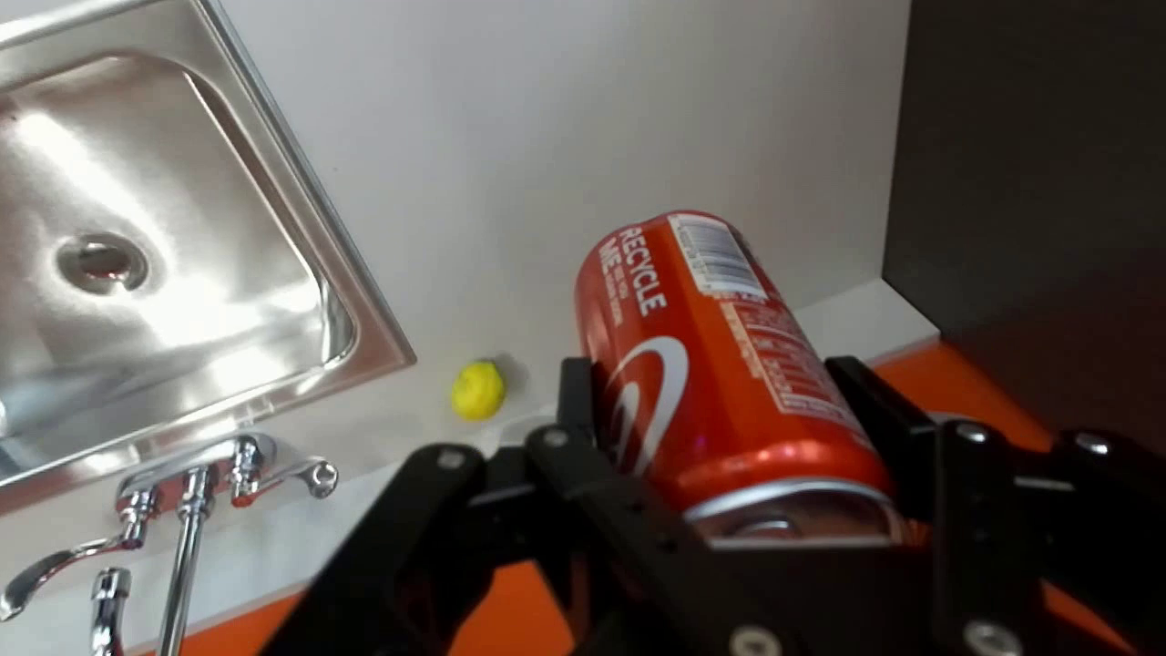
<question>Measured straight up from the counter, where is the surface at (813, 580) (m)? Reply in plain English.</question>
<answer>The surface at (813, 580) is 0.482 m above the counter.</answer>
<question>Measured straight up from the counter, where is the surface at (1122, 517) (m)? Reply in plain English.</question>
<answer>The surface at (1122, 517) is 0.481 m above the counter.</answer>
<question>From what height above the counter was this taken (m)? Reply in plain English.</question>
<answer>The lens's height over the counter is 0.519 m.</answer>
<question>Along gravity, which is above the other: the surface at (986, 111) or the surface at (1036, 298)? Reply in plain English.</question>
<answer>Of the surface at (986, 111) and the surface at (1036, 298), the surface at (1036, 298) is higher.</answer>
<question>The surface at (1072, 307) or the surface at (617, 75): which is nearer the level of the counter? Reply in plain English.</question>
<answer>The one that's lower is the surface at (617, 75).</answer>
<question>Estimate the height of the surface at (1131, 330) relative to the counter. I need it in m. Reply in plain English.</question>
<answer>Measured up from the counter, the surface at (1131, 330) is at 0.260 m.</answer>
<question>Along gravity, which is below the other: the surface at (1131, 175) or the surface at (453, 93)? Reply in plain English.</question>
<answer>The one that's lower is the surface at (453, 93).</answer>
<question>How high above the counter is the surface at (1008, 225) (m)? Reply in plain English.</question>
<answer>The surface at (1008, 225) is 0.140 m above the counter.</answer>
